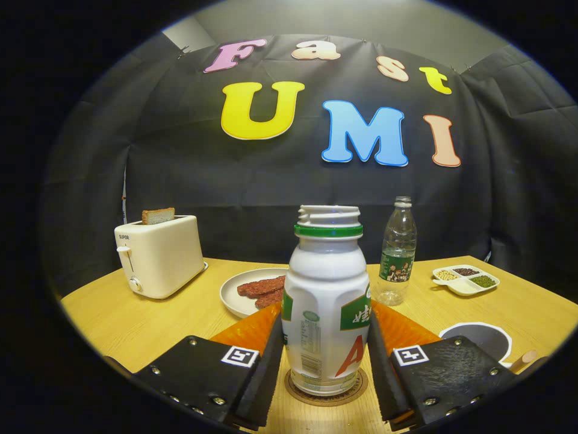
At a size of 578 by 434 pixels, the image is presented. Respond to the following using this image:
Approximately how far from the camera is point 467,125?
584 millimetres

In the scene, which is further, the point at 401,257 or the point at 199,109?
the point at 199,109

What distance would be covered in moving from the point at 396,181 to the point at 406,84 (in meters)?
0.593

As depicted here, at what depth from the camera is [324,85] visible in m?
0.617

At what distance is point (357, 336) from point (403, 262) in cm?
23.9

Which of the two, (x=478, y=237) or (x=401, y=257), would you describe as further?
(x=478, y=237)

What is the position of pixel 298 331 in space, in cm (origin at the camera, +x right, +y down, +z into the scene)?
(0.2, 7.4, 9.5)

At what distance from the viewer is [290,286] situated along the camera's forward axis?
0.332 ft

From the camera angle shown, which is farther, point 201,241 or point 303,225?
point 201,241

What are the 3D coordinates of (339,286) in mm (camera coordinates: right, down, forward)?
(24, 39, 90)

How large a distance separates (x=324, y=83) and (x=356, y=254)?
0.828 m

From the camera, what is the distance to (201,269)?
1.470ft

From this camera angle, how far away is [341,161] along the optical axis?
2.119 feet

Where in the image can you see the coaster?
(327, 395)

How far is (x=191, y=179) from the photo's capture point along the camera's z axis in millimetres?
650

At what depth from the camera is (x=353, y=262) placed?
0.095 m

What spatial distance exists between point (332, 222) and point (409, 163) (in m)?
0.740

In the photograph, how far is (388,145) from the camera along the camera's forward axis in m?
0.636
